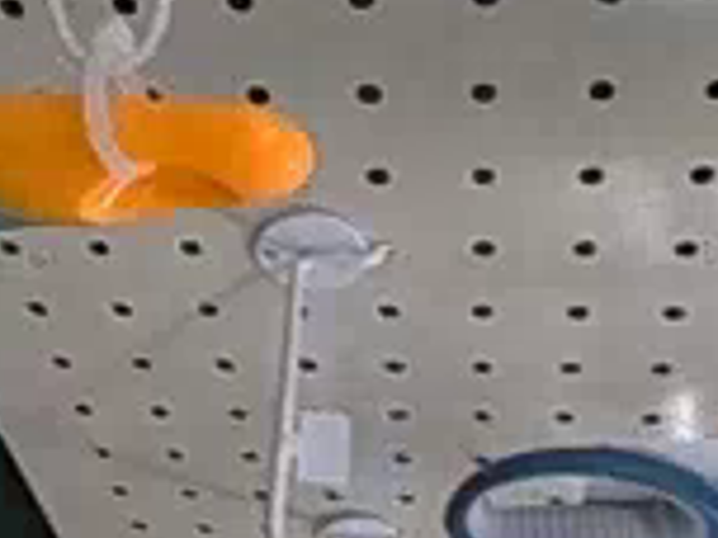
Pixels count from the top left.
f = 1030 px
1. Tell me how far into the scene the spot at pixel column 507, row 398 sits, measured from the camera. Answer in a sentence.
Measured from the camera, the spot at pixel column 507, row 398 is 35.6 centimetres away.
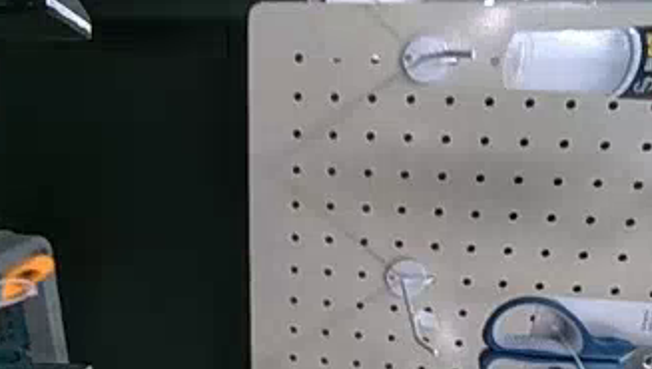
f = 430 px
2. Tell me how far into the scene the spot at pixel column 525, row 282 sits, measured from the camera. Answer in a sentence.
Measured from the camera, the spot at pixel column 525, row 282 is 35.7 centimetres away.
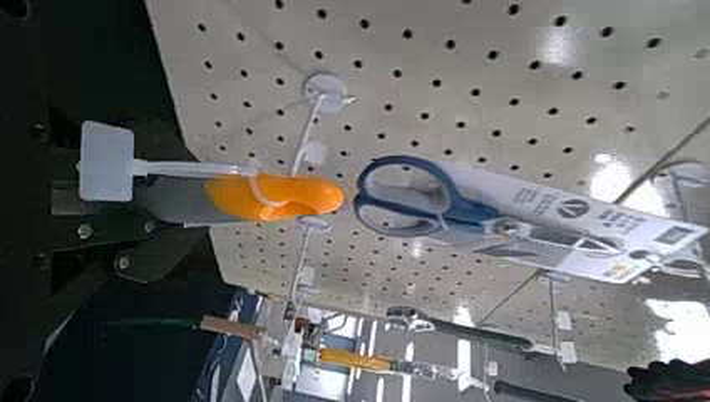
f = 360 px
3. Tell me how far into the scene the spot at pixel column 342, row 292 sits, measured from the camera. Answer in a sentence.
Measured from the camera, the spot at pixel column 342, row 292 is 53.4 centimetres away.
